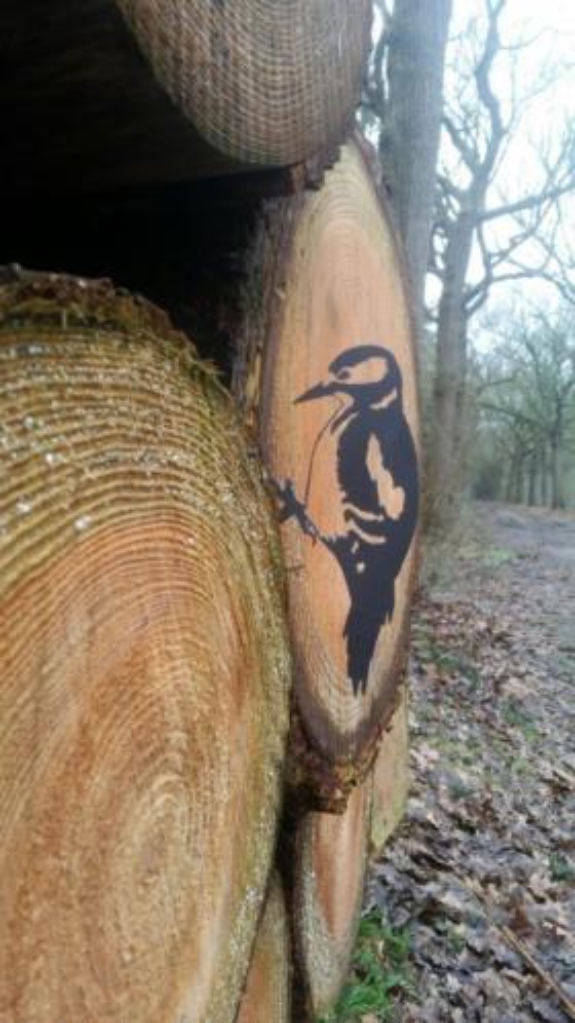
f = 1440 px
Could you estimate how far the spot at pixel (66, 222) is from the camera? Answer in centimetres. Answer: approximately 76 cm
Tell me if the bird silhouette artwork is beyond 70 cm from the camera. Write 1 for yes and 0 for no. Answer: 1
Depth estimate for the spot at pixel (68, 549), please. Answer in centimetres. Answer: approximately 58 cm
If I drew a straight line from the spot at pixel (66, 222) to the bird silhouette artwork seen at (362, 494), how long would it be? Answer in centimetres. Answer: approximately 26 cm
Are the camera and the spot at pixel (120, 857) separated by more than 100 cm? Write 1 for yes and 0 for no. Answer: 0
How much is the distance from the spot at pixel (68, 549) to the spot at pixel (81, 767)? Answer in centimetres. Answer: approximately 9 cm
